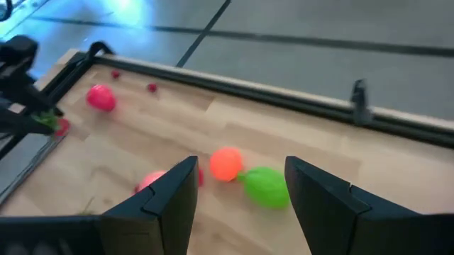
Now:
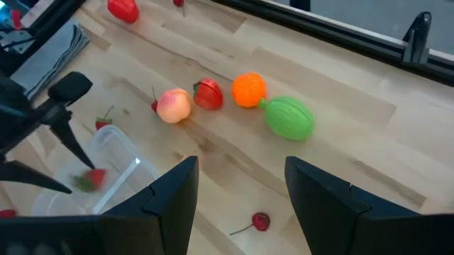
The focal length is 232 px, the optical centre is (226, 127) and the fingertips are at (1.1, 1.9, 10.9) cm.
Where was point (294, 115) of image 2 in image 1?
[271, 185]
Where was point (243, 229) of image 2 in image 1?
out of view
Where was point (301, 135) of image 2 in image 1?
[281, 204]
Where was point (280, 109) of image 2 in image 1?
[258, 180]
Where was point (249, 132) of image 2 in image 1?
[233, 206]
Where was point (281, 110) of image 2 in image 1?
[259, 180]
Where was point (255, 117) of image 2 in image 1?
[236, 190]
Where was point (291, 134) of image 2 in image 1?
[272, 203]
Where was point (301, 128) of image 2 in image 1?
[280, 197]
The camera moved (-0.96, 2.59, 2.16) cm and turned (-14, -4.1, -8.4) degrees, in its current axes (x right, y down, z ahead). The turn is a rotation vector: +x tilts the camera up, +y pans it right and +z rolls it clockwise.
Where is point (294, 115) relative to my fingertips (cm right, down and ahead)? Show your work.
In image 1: (271, 185)
Lens distortion: small
With the camera's turn undone = (271, 185) rotated by (14, 4.1, 8.4) degrees = (282, 135)
Disparity in y = 135 - 115 = 20 px
Pixels from centre = 135 - 127 = 8 px
Depth = (focal length * move down - pixels from centre * move ahead) / disparity = (232 * 2.59 - 8 * 2.16) / 20 = (600.88 - 17.28) / 20 = 583.6 / 20 = 29.2 cm
Right of the camera = (x - centre x) * depth / focal length = (294 - 226) * 29.2 / 232 = 8.6 cm
Down from the camera = (y - centre y) * depth / focal length = (115 - 127) * 29.2 / 232 = -1.5 cm
From the fingertips = (right, down, depth) - fingertips = (8.6, -1.5, 29.2) - (1.1, 1.9, 10.9) = (7.5, -3.4, 18.3) cm
Would the fingertips close on that exact spot? no
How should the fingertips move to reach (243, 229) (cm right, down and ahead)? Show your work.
In image 1: out of view, so can't triangulate
Depth by eye ~ 29.5 cm
Right of the camera ~ 2.2 cm
Down from the camera ~ 13.2 cm
From the fingertips = (right, down, depth) - fingertips = (2.2, 13.2, 29.5) - (1.1, 1.9, 10.9) = (1.1, 11.3, 18.6) cm
Would the fingertips close on that exact spot? no
